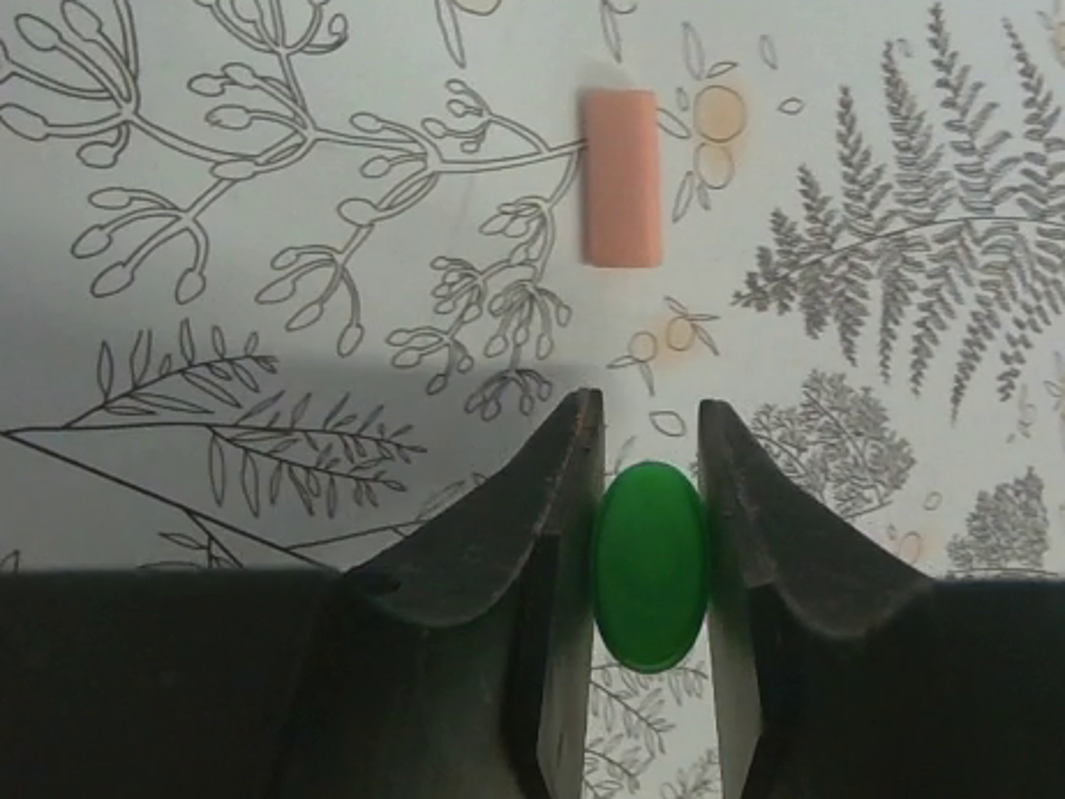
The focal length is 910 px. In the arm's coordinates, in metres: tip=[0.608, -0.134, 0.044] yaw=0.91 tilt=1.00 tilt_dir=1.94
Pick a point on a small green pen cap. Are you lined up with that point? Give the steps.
Small green pen cap: pixel (650, 564)
Spot straight below the gripper: (584, 401)
Error right in the picture ≈ -0.023 m, ignoring height (the point only appears right of the landing spot because of the viewpoint)
Error up in the picture ≈ -0.011 m
Picture right, in the arm's axes = (cos(yaw), sin(yaw)) = (cos(0.91), sin(0.91)) = (0.614, 0.790)
Picture up, in the arm's axes = (-sin(yaw), cos(yaw)) = (-0.790, 0.614)
Move = error right × picture right + error up × picture up = -0.023 × (0.614, 0.790) + (-0.011) × (-0.790, 0.614) = (-0.005, -0.025) m
Goal = tip + move = (0.608, -0.134) + (-0.005, -0.025) = (0.603, -0.159) m
Length of the move = √((-0.005)² + (-0.025)²) = 0.025 m
Lined up (within 0.02 m)? 0.025 ≥ 0.02, so no
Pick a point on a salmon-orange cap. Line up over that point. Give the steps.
Salmon-orange cap: pixel (624, 176)
Spot straight below the gripper: (584, 401)
Error right in the picture ≈ 0.004 m
Error up in the picture ≈ 0.041 m
Picture right, in the arm's axes = (cos(yaw), sin(yaw)) = (cos(0.91), sin(0.91)) = (0.614, 0.790)
Picture up, in the arm's axes = (-sin(yaw), cos(yaw)) = (-0.790, 0.614)
Move = error right × picture right + error up × picture up = 0.004 × (0.614, 0.790) + 0.041 × (-0.790, 0.614) = (-0.030, 0.028) m
Goal = tip + move = (0.608, -0.134) + (-0.030, 0.028) = (0.578, -0.106) m
Length of the move = √((-0.030)² + 0.028²) = 0.041 m
Lined up to begin with (within 0.02 m)? 0.041 ≥ 0.02, so no
